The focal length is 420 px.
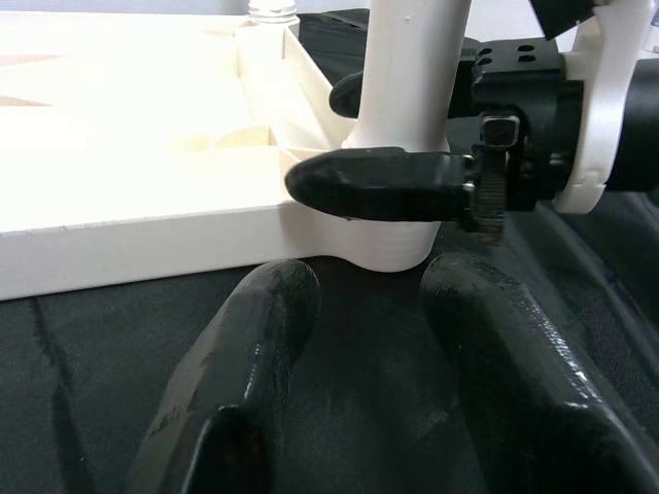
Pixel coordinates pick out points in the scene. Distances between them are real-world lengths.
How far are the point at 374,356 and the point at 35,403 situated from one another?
116 millimetres

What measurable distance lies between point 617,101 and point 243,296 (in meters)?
0.121

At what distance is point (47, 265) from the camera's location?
6.43 inches

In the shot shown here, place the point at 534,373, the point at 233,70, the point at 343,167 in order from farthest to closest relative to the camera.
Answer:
1. the point at 233,70
2. the point at 343,167
3. the point at 534,373

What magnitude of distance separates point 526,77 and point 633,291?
0.132 meters

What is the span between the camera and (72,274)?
0.168 m

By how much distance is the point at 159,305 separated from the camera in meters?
0.171

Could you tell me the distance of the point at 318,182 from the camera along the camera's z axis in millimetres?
141

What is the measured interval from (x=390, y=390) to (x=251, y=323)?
9.5 centimetres

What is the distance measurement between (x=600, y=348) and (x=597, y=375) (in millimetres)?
141

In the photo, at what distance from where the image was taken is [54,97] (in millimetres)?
295

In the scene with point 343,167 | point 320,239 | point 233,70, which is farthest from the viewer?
point 233,70

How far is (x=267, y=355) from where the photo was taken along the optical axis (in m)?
0.064

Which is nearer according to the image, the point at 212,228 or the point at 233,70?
the point at 212,228

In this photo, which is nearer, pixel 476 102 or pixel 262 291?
pixel 262 291

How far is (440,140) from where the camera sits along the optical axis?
0.168m

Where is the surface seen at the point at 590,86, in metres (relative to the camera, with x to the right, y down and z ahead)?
(0.076, -0.047, 0.124)

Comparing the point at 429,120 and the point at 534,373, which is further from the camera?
the point at 429,120

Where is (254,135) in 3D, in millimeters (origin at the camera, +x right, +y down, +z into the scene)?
(-42, -59, 226)

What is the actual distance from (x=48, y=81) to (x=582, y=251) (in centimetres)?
36.2

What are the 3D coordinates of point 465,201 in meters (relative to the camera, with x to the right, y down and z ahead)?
(0.042, -0.014, 0.131)

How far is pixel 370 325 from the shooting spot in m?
0.169

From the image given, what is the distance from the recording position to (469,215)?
0.134 m
